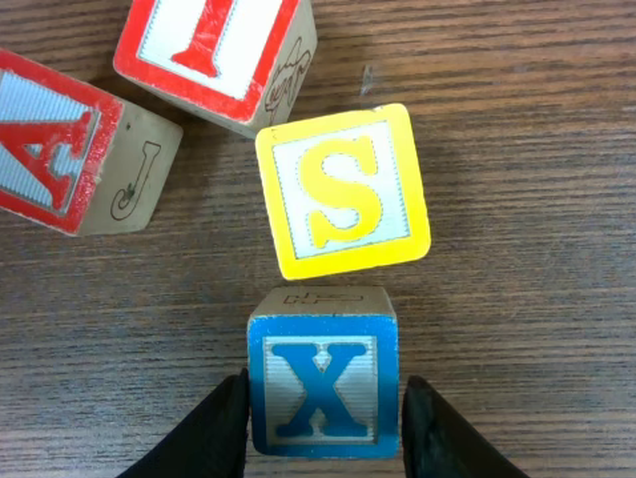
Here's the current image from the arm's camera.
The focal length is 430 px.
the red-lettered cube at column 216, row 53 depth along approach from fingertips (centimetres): 1.6
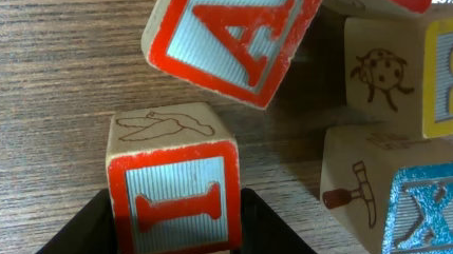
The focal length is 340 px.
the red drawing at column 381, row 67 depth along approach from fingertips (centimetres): 1.5
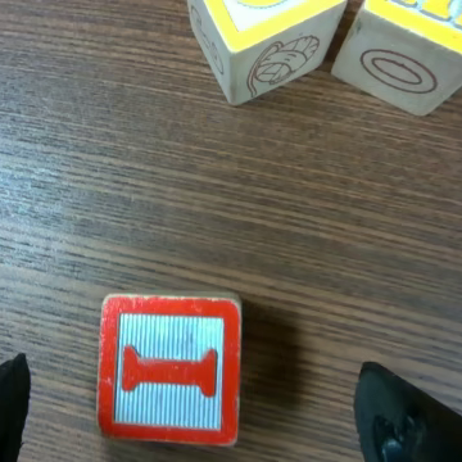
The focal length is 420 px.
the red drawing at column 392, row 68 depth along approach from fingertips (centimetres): 3.8
